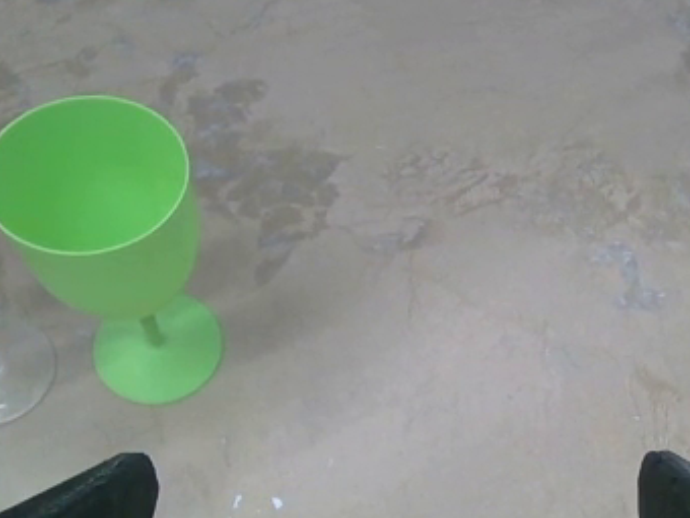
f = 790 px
Is the green cup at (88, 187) narrow enough relative to a 10 cm gripper opening? Answer yes or no.
=> Yes
If the camera stays put, does the green cup need to go right or left to end up horizontally centred?
=> right
